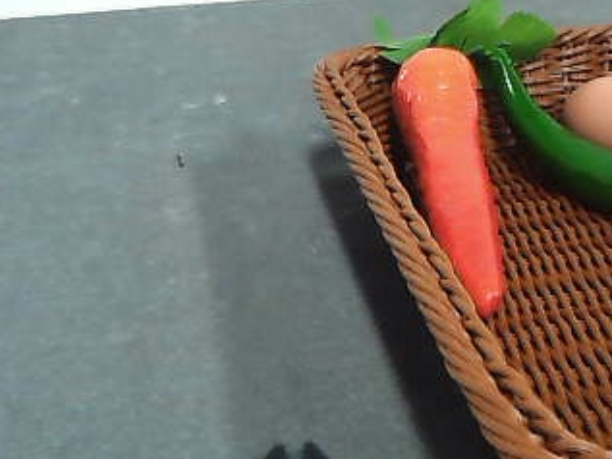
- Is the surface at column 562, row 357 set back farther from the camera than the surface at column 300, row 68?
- No
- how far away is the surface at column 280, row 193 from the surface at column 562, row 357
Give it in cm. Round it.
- I get 18 cm.
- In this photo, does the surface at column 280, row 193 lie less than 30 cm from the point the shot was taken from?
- No
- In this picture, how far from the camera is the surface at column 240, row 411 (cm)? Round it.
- It's about 31 cm away.
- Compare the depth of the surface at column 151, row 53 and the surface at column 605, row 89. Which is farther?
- I'd go with the surface at column 151, row 53.
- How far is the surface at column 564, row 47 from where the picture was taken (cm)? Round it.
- Around 46 cm.
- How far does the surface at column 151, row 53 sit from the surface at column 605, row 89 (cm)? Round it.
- About 34 cm, straight-line.
